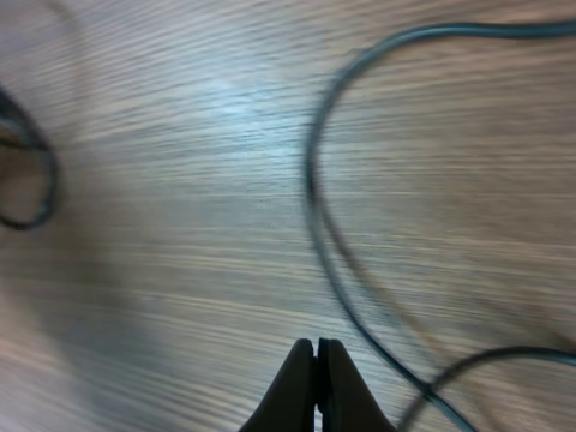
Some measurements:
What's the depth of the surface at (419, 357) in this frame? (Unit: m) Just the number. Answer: 0.132
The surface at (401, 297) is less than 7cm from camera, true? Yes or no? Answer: No
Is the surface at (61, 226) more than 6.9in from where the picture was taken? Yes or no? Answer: Yes
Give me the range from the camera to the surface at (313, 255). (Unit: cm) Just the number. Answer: 14.6
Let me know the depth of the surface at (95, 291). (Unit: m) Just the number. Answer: 0.227
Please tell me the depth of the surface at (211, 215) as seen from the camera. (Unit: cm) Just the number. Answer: 16.9
